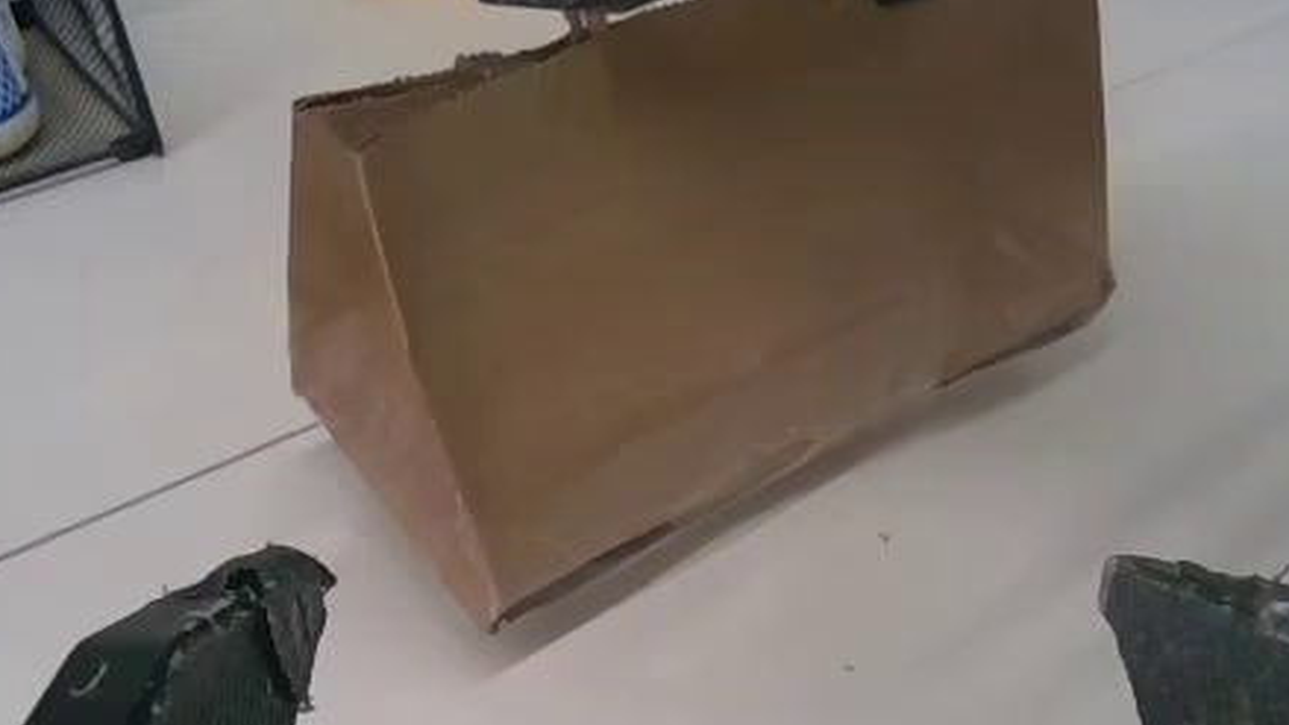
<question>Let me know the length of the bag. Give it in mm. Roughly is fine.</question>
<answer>227 mm</answer>
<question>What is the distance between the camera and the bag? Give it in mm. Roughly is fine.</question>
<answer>254 mm</answer>
